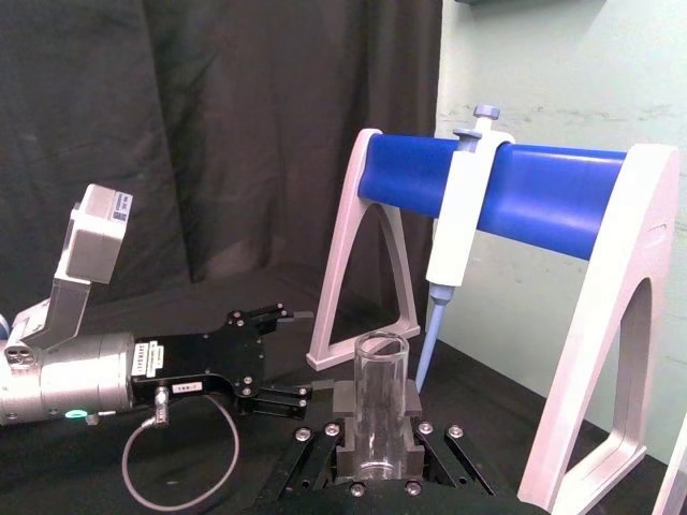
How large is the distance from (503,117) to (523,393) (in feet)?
1.607

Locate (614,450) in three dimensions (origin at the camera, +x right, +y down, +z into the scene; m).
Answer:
(0.243, 0.172, 0.374)

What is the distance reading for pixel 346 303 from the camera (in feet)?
2.263

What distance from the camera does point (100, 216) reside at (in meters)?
0.223

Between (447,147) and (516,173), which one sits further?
(447,147)

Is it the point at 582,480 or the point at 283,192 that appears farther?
the point at 283,192

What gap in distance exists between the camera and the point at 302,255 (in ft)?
2.816

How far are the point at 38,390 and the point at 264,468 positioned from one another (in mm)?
193

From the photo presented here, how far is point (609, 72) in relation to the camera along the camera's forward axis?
59.8 centimetres

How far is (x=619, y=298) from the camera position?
25.1 cm

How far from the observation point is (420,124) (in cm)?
81.1

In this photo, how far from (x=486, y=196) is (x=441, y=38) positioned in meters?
0.606

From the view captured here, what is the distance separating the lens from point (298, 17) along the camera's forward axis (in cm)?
69.1

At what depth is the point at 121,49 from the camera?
57.8 cm

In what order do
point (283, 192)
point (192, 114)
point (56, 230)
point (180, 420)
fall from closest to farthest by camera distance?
point (180, 420) → point (56, 230) → point (192, 114) → point (283, 192)

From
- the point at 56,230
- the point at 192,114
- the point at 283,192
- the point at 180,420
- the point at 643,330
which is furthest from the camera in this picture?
the point at 283,192

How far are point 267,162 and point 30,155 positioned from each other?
0.348 m

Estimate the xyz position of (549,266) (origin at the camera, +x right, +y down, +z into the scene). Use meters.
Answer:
(0.368, 0.015, 0.750)

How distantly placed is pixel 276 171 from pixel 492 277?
0.476 meters

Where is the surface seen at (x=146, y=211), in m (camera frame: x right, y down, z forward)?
(-0.313, -0.074, 0.671)

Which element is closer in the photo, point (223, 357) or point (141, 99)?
point (223, 357)

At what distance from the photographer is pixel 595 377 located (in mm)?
264

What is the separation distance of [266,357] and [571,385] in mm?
371
